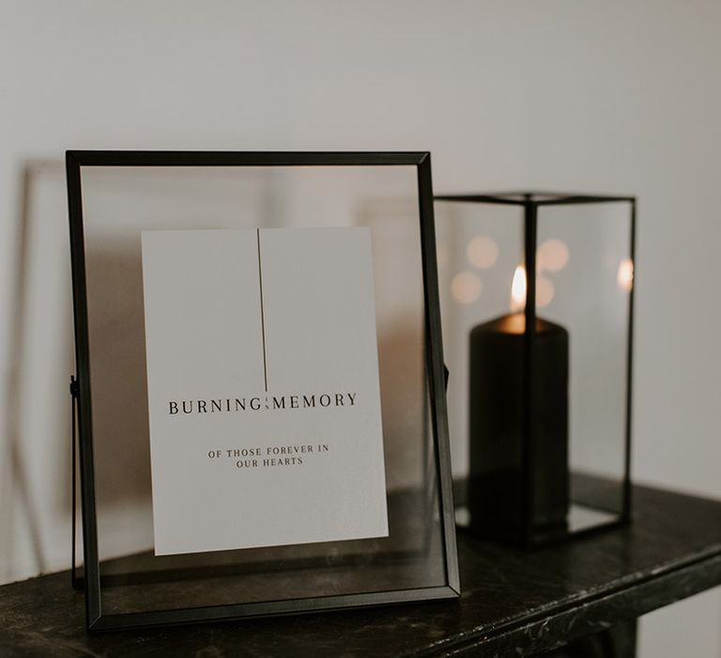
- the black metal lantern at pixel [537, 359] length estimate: 222mm.
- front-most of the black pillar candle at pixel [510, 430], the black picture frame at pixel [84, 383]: The black picture frame.
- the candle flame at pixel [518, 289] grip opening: 9mm.
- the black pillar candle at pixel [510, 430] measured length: 141mm.
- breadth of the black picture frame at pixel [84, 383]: 197mm.
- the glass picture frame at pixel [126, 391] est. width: 200mm.
